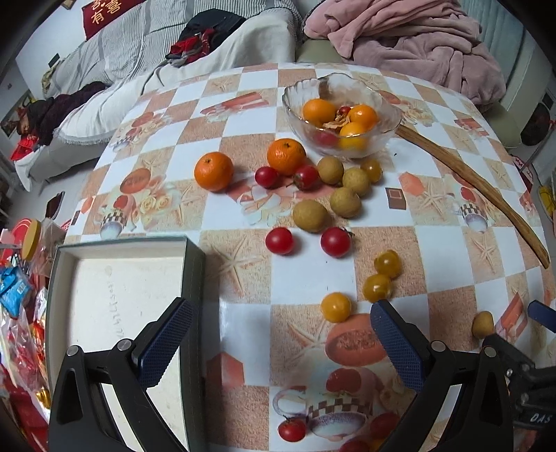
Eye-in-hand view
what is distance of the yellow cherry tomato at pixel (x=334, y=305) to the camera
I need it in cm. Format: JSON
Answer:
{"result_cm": 13.9}
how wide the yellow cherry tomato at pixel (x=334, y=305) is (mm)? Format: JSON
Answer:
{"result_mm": 21}
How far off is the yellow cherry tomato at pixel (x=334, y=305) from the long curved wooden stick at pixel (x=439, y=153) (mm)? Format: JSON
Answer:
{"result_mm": 233}
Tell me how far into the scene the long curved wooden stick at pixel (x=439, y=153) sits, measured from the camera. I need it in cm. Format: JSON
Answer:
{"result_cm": 20.1}
